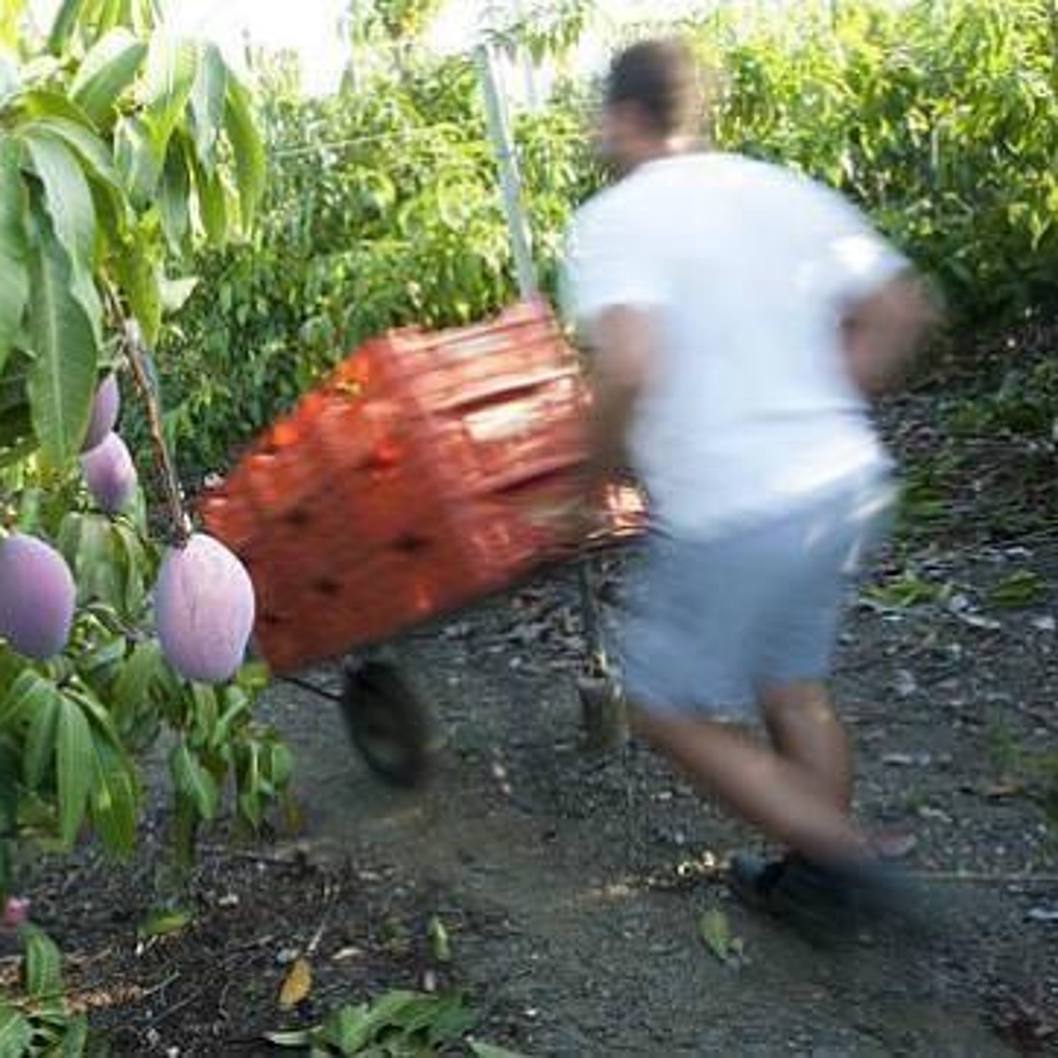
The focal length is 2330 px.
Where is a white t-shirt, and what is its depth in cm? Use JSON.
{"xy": [735, 331], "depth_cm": 409.8}
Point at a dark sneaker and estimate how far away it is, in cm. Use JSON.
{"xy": [822, 892], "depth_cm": 422.9}
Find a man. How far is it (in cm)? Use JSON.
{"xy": [740, 463], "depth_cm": 409.1}
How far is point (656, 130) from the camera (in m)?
4.339
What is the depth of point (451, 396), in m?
4.379
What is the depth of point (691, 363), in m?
4.112
